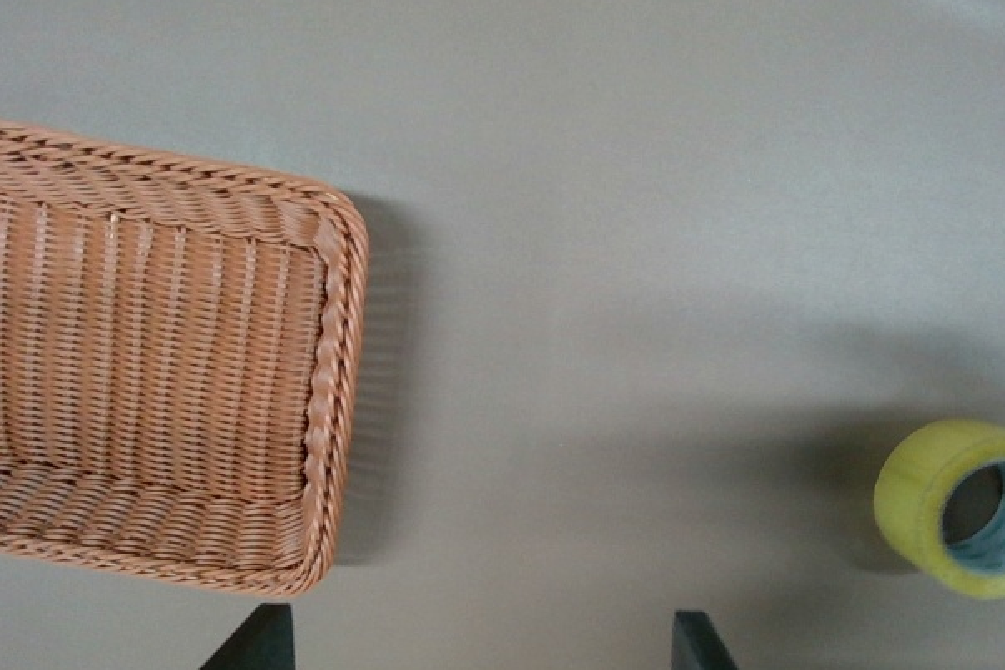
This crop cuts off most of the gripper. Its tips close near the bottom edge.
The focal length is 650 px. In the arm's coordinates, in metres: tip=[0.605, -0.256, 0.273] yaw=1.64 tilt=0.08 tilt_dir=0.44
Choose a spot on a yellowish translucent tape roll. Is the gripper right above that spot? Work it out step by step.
Yellowish translucent tape roll: pixel (997, 561)
Where the gripper would land: (498, 429)
Error right in the picture ≈ 0.327 m
Error up in the picture ≈ -0.089 m
Picture right, in the arm's axes = (cos(yaw), sin(yaw)) = (cos(1.64), sin(1.64)) = (-0.069, 0.998)
Picture up, in the arm's axes = (-sin(yaw), cos(yaw)) = (-0.998, -0.069)
Move = error right × picture right + error up × picture up = 0.327 × (-0.069, 0.998) + (-0.089) × (-0.998, -0.069) = (0.066, 0.332) m
New position = tip + move = (0.605, -0.256) + (0.066, 0.332) = (0.671, 0.076) m
Distance to move = √(0.066² + 0.332²) = 0.338 m
Lined up (within 0.02 m)? 0.338 ≥ 0.02, so no
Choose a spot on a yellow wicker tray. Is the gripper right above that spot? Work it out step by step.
Yellow wicker tray: pixel (177, 295)
Where the gripper would land: (498, 429)
Error right in the picture ≈ -0.202 m
Error up in the picture ≈ 0.094 m
Picture right, in the arm's axes = (cos(yaw), sin(yaw)) = (cos(1.64), sin(1.64)) = (-0.069, 0.998)
Picture up, in the arm's axes = (-sin(yaw), cos(yaw)) = (-0.998, -0.069)
Move = error right × picture right + error up × picture up = -0.202 × (-0.069, 0.998) + 0.094 × (-0.998, -0.069) = (-0.080, -0.208) m
New position = tip + move = (0.605, -0.256) + (-0.080, -0.208) = (0.525, -0.464) m
Distance to move = √((-0.080)² + (-0.208)²) = 0.223 m
Lined up (within 0.02 m)? 0.223 ≥ 0.02, so no
